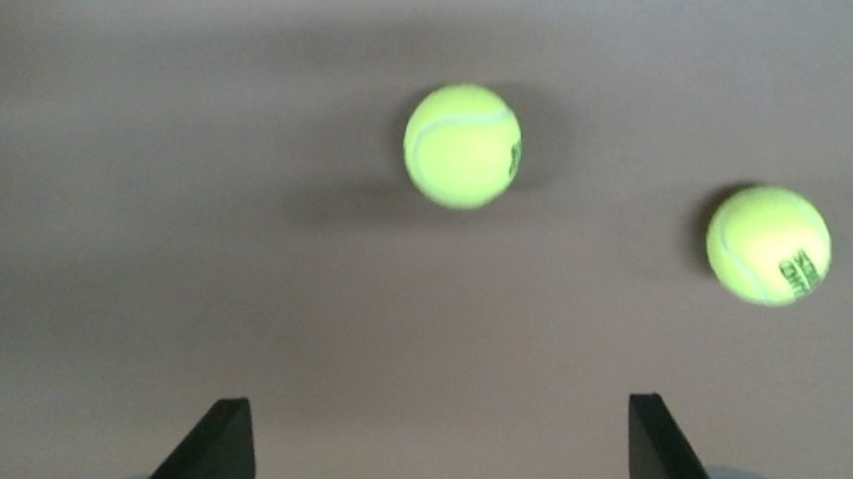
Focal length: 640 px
Depth of the yellow-green tennis ball seen at (767, 237) from the viewer? (Unit: inches) Roughly is fine. Leave out the unit.
14
Does a 6 inches opening suffice to grasp the yellow-green tennis ball seen at (767, 237) across its width? True or false?
True.
